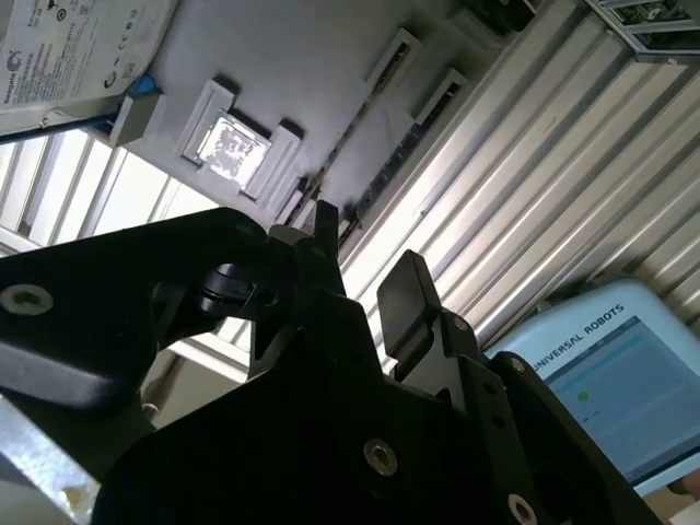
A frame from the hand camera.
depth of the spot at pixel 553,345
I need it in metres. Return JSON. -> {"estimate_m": 0.321}
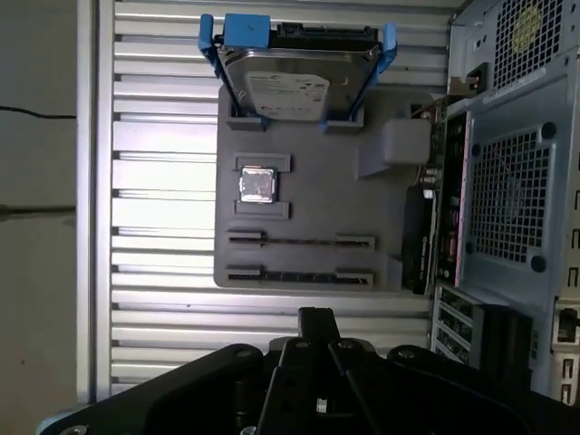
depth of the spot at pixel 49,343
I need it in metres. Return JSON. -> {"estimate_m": 1.169}
